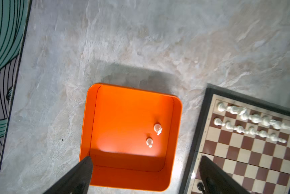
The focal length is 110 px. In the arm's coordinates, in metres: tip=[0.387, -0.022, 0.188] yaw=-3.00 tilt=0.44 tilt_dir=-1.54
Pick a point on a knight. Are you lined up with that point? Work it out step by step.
Knight: pixel (157, 129)
Where the gripper would land: (140, 116)
Offset right in the image ~ 0.037 m
Offset up in the image ~ -0.022 m
Image right, in the arm's axes = (cos(yaw), sin(yaw)) = (cos(-3.00), sin(-3.00)) = (-0.990, -0.141)
Image up, in the arm's axes = (-sin(yaw), cos(yaw)) = (0.141, -0.990)
Move = offset right * image right + offset up * image up = 0.037 * (-0.990, -0.141) + (-0.022) * (0.141, -0.990) = (-0.040, 0.017) m
Goal = tip + move = (0.387, -0.022) + (-0.040, 0.017) = (0.347, -0.005) m
Length of the move = sqrt((-0.040)**2 + 0.017**2) = 0.043 m
Lined up (within 0.02 m)? 0.043 >= 0.02, so no
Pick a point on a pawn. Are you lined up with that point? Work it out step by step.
Pawn: pixel (149, 141)
Where the gripper would land: (140, 116)
Offset right in the image ~ 0.020 m
Offset up in the image ~ -0.054 m
Image right, in the arm's axes = (cos(yaw), sin(yaw)) = (cos(-3.00), sin(-3.00)) = (-0.990, -0.141)
Image up, in the arm's axes = (-sin(yaw), cos(yaw)) = (0.141, -0.990)
Move = offset right * image right + offset up * image up = 0.020 * (-0.990, -0.141) + (-0.054) * (0.141, -0.990) = (-0.027, 0.051) m
Goal = tip + move = (0.387, -0.022) + (-0.027, 0.051) = (0.360, 0.029) m
Length of the move = sqrt((-0.027)**2 + 0.051**2) = 0.058 m
Lined up (within 0.02 m)? 0.058 >= 0.02, so no
